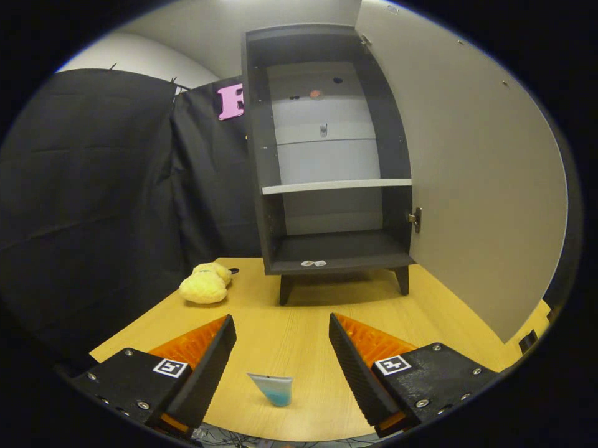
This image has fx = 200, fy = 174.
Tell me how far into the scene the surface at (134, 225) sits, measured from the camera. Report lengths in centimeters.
73 cm
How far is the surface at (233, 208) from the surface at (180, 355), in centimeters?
93 cm
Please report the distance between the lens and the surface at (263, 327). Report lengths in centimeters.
37 cm
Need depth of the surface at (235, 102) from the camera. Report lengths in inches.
39 in
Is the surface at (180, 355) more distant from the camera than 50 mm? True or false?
true
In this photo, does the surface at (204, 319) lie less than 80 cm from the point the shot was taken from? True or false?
true
